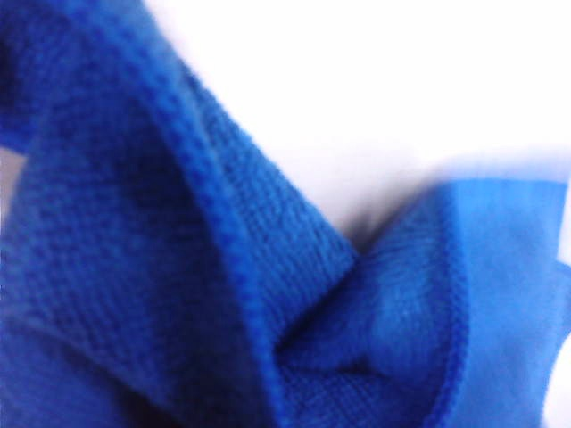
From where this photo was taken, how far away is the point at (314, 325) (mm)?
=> roughly 100 mm
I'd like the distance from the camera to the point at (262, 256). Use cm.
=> roughly 8.7 cm
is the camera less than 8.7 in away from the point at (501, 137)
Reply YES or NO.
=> YES
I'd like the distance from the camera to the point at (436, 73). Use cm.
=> roughly 10.4 cm
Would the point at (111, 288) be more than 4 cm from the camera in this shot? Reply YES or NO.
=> YES
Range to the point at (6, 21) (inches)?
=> roughly 2.5 in
